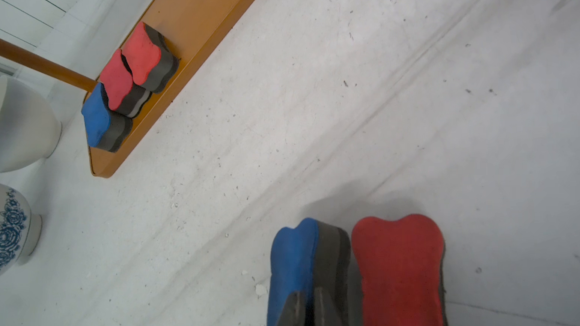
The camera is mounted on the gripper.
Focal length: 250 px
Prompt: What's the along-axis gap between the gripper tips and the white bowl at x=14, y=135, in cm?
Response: 21.7

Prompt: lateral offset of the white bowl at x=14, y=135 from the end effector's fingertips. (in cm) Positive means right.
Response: -35.6

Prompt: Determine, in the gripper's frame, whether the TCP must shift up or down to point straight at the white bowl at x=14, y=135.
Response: down

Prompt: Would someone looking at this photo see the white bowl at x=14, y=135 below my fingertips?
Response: no

